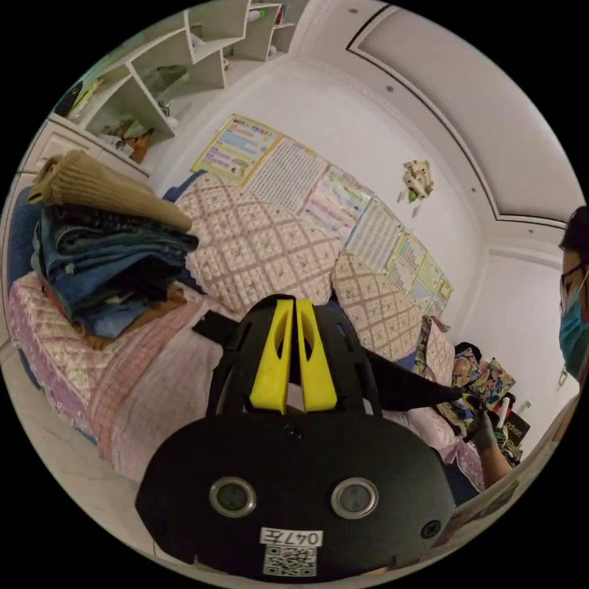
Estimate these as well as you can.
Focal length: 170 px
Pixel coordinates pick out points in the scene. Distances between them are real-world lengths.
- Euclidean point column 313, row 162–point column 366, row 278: 115.9 cm.
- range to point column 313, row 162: 128.1 cm.
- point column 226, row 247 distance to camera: 82.5 cm.
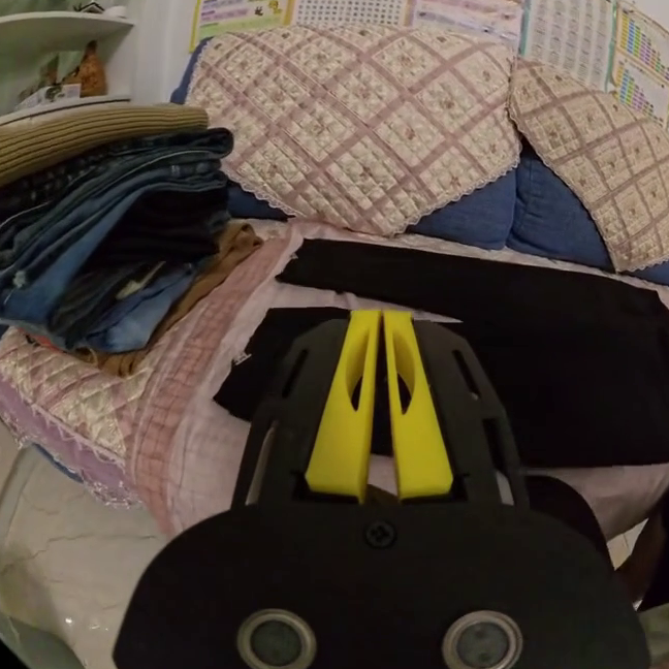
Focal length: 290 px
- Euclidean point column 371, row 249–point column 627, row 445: 65.3 cm.
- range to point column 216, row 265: 61.8 cm.
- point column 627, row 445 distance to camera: 26.6 cm.
